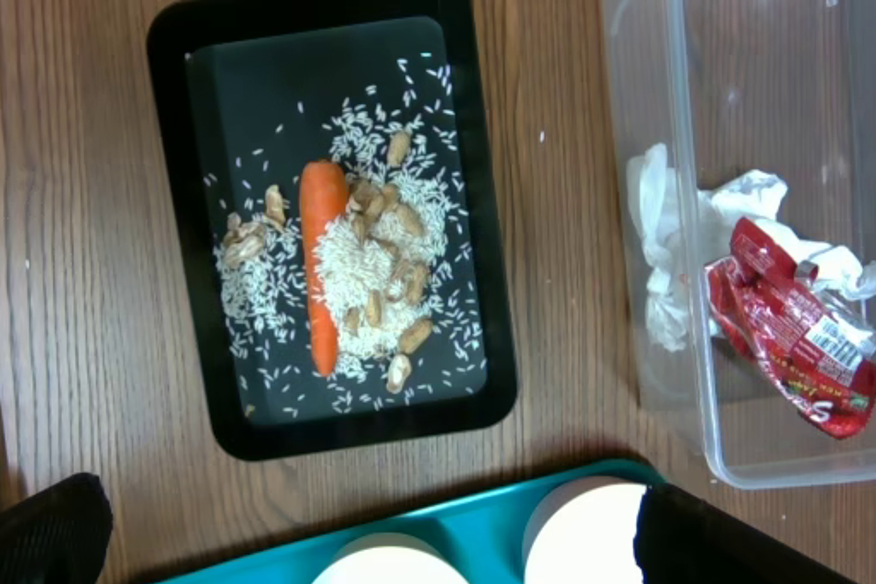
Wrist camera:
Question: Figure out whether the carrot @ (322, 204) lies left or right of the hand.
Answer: Left

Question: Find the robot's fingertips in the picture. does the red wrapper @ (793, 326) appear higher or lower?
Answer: Higher

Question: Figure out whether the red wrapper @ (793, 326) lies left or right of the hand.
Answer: Right

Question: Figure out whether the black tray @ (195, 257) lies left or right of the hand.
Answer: Left

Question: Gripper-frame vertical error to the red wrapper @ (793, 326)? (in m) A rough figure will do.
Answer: Down by 0.07 m

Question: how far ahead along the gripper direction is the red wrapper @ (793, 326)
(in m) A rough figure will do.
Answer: 0.20 m

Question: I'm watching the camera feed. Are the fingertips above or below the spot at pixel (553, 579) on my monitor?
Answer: Above

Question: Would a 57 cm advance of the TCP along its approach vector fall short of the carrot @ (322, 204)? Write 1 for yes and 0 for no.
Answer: 0

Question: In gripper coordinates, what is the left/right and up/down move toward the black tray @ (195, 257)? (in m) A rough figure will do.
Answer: Left by 0.11 m, down by 0.05 m

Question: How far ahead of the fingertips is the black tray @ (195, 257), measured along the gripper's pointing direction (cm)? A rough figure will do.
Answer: 26 cm

